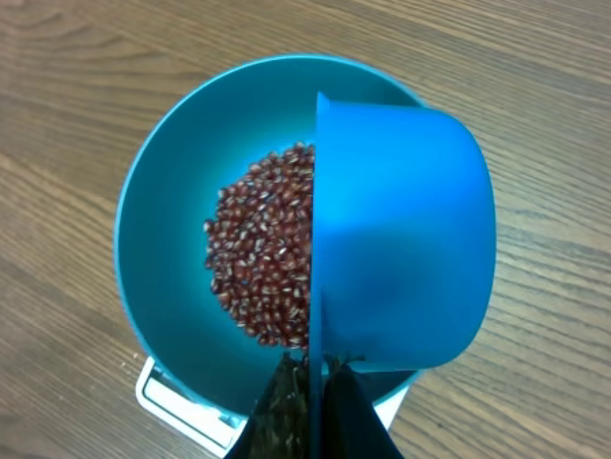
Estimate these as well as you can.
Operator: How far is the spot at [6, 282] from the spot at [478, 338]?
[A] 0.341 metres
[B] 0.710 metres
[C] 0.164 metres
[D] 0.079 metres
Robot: [A]
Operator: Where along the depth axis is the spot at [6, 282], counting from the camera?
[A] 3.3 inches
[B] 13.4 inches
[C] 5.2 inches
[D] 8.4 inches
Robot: [B]
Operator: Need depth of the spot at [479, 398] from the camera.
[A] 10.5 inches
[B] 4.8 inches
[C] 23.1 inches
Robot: [A]
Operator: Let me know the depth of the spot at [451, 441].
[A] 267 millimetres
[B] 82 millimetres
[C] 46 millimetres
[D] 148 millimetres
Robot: [A]
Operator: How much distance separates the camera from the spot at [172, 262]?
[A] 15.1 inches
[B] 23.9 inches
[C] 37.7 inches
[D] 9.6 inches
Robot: [D]
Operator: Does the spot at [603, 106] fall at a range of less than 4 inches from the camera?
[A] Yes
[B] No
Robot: [B]
